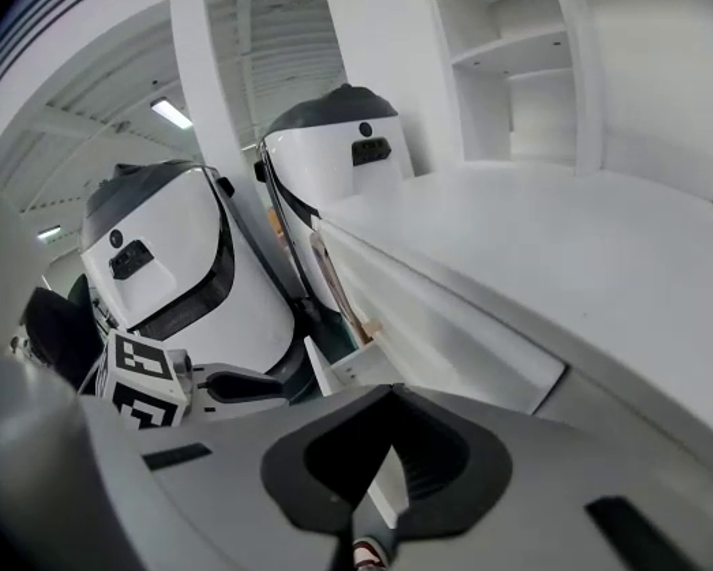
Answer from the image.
* **depth of point [447, 214]:** 166 mm
* **point [569, 314] camera depth:** 51 mm
* **point [261, 247]-point [374, 116] closer to camera:** Point [374, 116]
* **point [239, 194] depth:** 1099 mm
* **point [379, 284] depth value:** 194 mm
* **point [284, 143] distance to camera:** 612 mm
